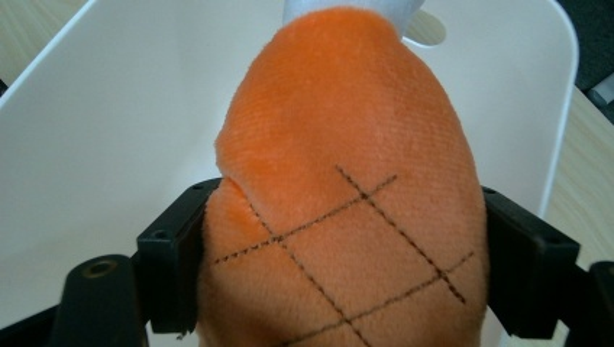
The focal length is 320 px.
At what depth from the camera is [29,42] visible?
0.275 m

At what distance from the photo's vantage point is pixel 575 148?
28.5 cm

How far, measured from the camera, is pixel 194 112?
22.8cm

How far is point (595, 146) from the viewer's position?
286 mm

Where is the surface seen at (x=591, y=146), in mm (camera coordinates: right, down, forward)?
(261, -24, 286)

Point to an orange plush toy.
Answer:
[348, 188]

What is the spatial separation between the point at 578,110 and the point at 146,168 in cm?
37.5

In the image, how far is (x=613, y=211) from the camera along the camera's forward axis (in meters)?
0.273

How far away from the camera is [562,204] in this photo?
271 millimetres

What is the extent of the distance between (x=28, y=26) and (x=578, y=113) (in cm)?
50.7

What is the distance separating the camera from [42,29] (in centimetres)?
27.8

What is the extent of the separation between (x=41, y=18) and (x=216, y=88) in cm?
19.5

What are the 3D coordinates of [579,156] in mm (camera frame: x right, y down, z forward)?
(248, -15, 283)

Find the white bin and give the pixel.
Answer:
[93,145]

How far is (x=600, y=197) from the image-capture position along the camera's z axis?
0.903ft
